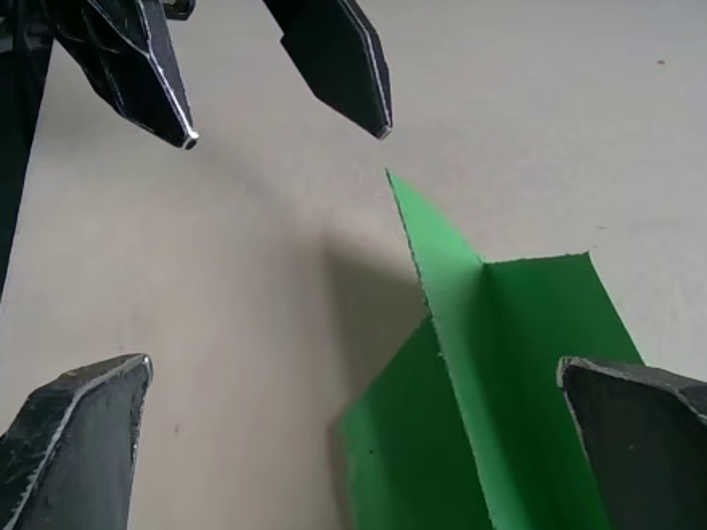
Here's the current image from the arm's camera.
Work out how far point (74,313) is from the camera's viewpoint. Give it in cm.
19.1
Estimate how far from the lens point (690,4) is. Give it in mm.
381
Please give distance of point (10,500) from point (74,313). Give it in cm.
14.3
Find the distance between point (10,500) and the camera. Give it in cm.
5.8
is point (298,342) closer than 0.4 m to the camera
yes
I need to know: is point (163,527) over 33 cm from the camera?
no
